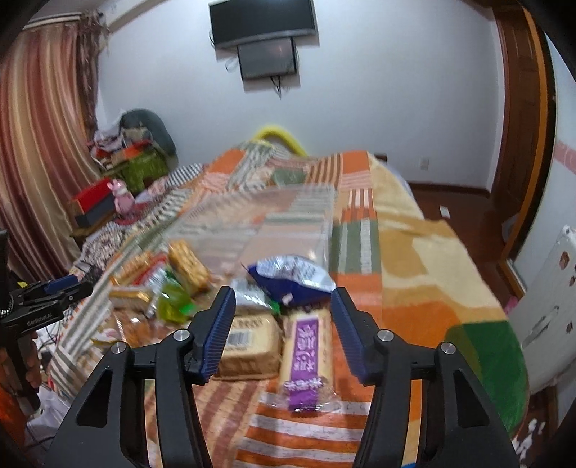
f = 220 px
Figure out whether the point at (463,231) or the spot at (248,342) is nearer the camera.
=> The spot at (248,342), by the look of it.
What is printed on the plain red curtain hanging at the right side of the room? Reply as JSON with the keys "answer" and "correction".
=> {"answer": null, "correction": "The curtain hangs at the left side of the room, not the right."}
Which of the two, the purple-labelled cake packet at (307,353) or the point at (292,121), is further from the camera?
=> The more distant is the point at (292,121).
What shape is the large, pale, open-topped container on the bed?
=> It is rectangular, like a box.
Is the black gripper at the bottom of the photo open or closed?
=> It is open.
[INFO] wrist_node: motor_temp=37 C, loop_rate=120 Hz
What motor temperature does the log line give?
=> 37 C
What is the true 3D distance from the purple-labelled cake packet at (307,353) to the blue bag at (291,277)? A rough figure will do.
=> They're about 0.08 metres apart.
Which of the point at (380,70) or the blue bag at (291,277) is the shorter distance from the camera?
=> The nearer one is the blue bag at (291,277).
